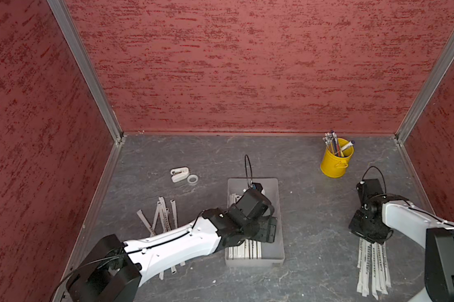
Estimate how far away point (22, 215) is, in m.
0.747
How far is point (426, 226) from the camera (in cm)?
53.9
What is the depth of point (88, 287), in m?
0.457
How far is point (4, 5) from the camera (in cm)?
68.5
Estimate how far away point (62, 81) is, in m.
0.904
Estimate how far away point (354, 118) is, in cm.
120.9
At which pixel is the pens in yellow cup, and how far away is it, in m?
(330, 137), 0.976 m
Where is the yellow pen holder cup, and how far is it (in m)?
(334, 166), 1.045 m
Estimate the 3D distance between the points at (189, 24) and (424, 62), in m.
0.797
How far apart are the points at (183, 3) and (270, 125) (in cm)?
56.0
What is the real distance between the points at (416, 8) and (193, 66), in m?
0.710
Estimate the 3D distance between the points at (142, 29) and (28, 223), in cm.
63.8
